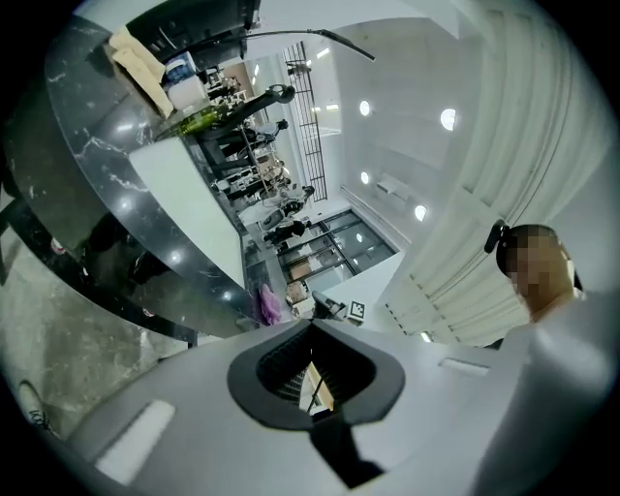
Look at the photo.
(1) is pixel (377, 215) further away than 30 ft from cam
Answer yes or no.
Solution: no
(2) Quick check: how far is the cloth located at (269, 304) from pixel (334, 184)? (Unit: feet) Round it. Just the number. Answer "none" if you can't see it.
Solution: 25
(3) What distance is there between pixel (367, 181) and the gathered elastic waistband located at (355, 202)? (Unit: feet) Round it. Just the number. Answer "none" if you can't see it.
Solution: none
